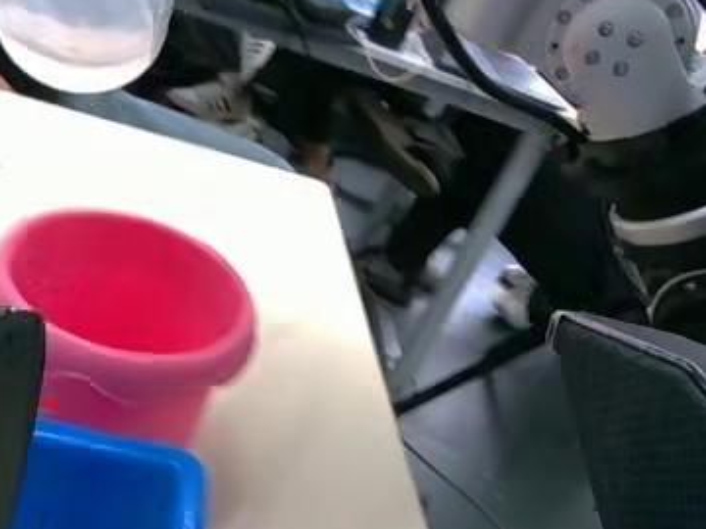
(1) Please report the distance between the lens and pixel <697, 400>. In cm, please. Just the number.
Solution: 7.5
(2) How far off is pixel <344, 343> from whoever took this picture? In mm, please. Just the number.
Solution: 479
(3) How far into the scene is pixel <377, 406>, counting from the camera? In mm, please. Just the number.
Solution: 434
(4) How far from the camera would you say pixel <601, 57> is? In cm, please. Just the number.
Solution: 32.6
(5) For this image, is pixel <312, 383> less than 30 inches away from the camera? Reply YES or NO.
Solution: YES
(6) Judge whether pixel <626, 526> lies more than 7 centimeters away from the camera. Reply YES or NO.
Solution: YES
